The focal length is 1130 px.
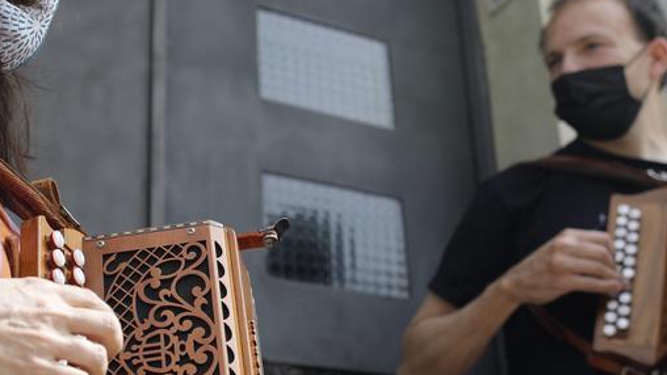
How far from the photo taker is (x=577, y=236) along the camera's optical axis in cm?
255

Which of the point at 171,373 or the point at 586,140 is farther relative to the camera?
the point at 586,140

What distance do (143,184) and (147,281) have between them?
5.18 feet

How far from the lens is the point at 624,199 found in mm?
2679

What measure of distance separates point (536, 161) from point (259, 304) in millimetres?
819

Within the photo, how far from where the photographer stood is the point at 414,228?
3432 millimetres

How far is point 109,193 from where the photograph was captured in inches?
112

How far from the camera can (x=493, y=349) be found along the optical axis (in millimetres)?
3381

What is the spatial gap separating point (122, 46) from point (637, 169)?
139cm

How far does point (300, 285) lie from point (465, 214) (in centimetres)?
49

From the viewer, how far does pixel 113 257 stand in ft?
4.55

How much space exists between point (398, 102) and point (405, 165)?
220 millimetres

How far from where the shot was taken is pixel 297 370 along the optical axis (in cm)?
292

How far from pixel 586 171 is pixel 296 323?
85 cm

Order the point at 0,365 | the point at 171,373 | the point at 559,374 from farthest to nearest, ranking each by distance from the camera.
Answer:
the point at 559,374 > the point at 171,373 > the point at 0,365

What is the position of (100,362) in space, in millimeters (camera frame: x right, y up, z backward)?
(-242, -182, -1153)

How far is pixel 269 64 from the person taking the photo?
11.0ft

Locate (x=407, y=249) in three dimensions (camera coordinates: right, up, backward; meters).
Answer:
(0.22, -0.19, -3.40)

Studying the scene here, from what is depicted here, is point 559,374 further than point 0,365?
Yes

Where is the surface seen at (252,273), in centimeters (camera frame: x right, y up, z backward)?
(-22, -23, -301)

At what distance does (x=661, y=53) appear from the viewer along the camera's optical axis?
3132mm

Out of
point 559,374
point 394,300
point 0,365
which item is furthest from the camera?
point 394,300

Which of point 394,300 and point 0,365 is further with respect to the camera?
point 394,300
